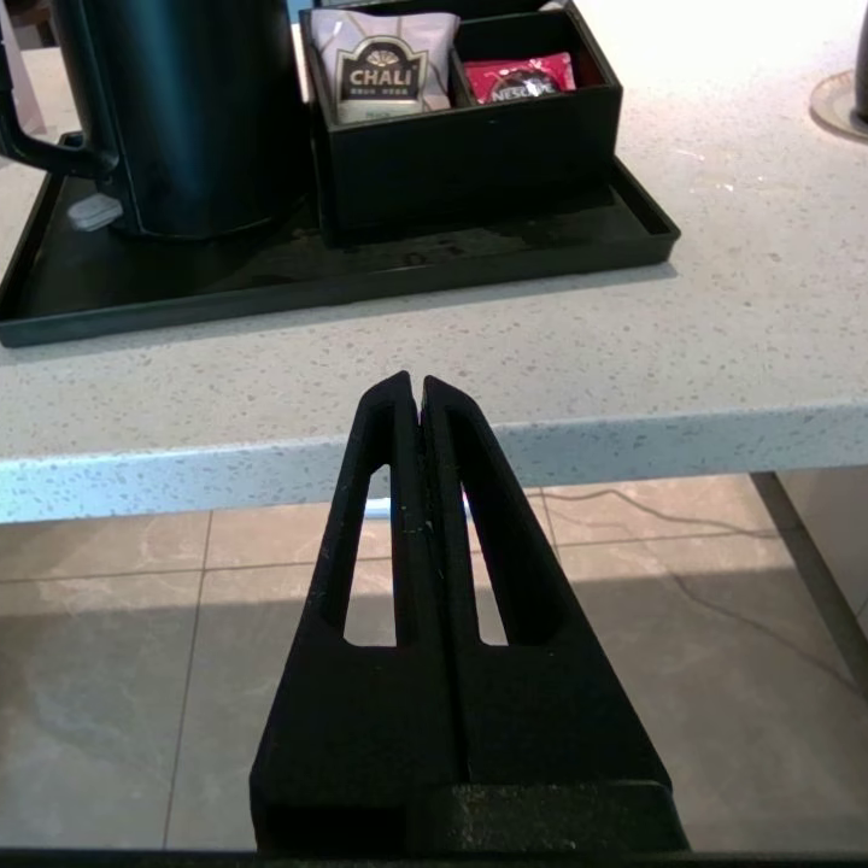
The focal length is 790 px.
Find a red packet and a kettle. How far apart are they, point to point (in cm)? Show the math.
Red packet: pixel (506, 80), depth ≈ 48.1 cm
Kettle: pixel (180, 64), depth ≈ 40.9 cm
Gap across the image ≈ 18.6 cm
Depth gap = 48.1 − 40.9 = 7.2 cm
Straight-line distance = √(gap across the image² + depth gap²) = √(18.6² + 7.2²) = 19.9 cm
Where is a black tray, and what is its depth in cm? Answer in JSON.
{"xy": [93, 285], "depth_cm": 44.6}
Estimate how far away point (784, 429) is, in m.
0.340
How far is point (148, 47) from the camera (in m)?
0.402
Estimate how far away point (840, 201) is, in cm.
44.8
